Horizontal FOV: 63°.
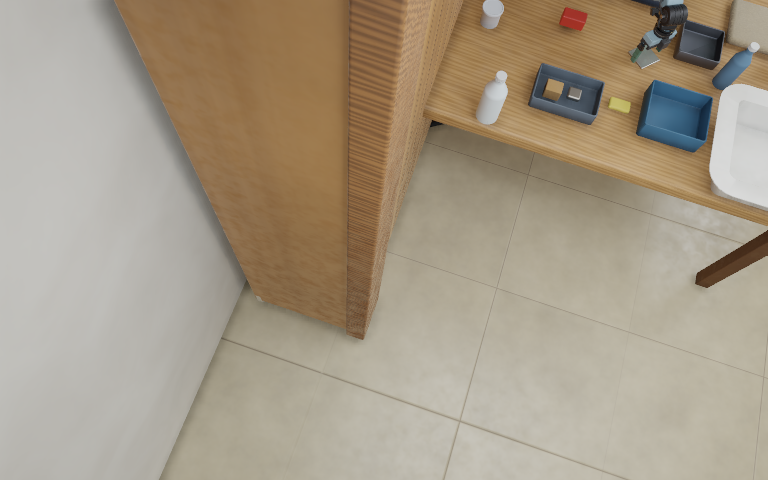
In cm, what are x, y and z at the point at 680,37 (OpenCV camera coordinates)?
(112.5, -76.8, 238.4)

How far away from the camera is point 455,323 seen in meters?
2.72

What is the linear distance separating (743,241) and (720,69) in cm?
94.1

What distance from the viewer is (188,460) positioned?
245.4 centimetres

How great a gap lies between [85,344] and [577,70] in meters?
1.89

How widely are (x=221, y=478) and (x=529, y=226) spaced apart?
1700 millimetres

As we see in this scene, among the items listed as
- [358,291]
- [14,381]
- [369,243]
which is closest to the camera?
[14,381]

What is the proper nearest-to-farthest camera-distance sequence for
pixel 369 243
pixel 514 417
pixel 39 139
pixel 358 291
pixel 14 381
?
pixel 39 139
pixel 14 381
pixel 369 243
pixel 358 291
pixel 514 417

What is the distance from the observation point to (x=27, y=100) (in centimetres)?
102.3

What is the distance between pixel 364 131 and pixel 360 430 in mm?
1721

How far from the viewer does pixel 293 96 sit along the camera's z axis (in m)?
1.11

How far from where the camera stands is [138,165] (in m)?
1.46

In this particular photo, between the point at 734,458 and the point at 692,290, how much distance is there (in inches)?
28.26

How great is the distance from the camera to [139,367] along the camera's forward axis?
1862 mm

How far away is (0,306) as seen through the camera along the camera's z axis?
44.40 inches

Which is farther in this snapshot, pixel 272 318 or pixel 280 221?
pixel 272 318

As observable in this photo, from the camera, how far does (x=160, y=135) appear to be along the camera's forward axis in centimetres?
151.5

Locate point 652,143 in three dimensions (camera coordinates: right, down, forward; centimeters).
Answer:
(96.5, -34.7, 225.8)

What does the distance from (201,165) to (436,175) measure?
1.60m

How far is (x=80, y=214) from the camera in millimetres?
1285

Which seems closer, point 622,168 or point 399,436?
point 622,168

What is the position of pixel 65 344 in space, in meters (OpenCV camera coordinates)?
(-0.708, 0.232, 1.396)

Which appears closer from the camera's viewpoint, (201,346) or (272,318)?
(201,346)
